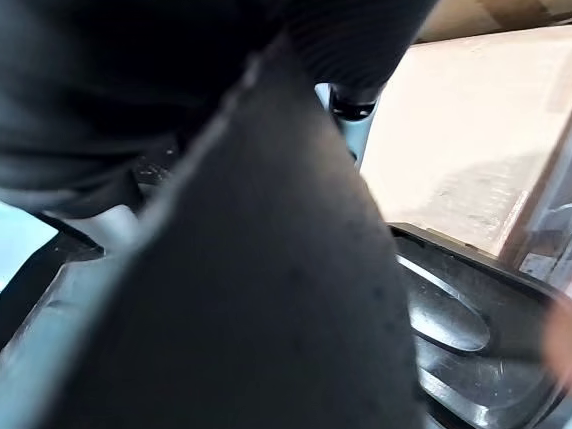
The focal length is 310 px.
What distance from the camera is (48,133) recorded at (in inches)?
2.45

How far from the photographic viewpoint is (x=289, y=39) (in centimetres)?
7.0

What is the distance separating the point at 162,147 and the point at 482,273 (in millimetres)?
343

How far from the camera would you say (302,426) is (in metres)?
0.078

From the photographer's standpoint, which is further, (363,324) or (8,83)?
(363,324)

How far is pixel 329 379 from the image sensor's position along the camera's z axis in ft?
0.290

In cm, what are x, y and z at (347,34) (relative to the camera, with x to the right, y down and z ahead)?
(1.3, -3.7, 6.9)

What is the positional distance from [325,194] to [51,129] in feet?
0.193

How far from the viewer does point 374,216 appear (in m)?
0.101

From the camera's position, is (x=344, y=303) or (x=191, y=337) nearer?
(x=191, y=337)

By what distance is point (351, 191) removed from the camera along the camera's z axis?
8.7 cm

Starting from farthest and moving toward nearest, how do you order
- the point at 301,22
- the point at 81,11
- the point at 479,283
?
the point at 479,283 > the point at 301,22 > the point at 81,11

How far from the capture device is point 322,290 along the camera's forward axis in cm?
8.2

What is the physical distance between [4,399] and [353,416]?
0.419ft

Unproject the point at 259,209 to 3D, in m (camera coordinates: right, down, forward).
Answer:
(-0.005, -0.001, 0.062)

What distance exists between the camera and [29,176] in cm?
7.3

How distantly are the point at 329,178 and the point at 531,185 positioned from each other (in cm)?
33.2

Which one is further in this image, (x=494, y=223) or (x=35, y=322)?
(x=494, y=223)

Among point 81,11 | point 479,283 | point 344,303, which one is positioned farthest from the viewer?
point 479,283

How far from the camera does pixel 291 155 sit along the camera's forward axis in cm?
6.9

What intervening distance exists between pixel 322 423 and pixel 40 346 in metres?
0.108

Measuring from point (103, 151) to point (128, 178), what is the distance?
2.1 cm

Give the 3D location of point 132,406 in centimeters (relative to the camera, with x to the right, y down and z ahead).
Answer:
(-3.0, 3.7, 5.8)
